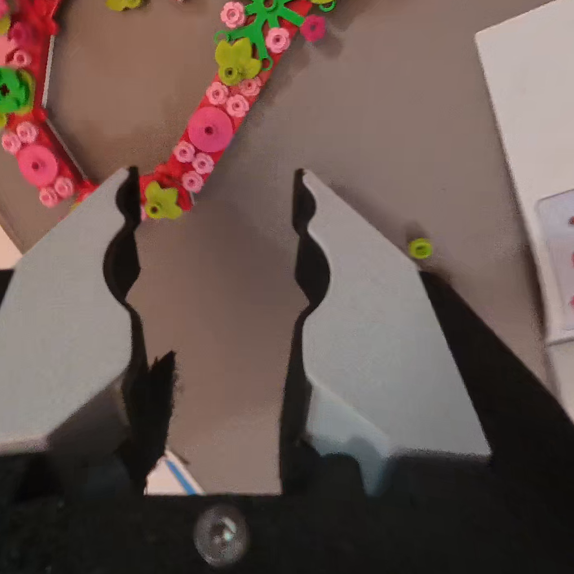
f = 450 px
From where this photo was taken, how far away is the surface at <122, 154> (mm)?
Approximately 164 millimeters.
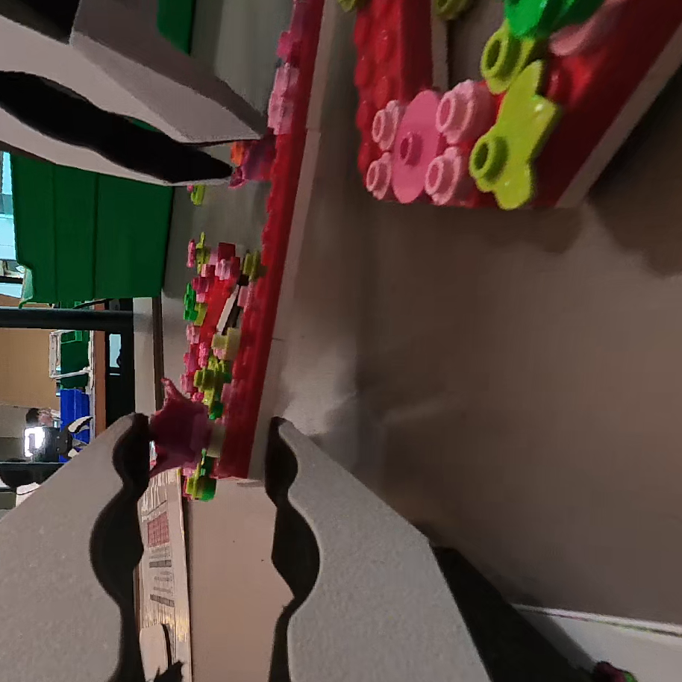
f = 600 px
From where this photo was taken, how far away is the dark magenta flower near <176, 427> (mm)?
Approximately 128 millimeters.
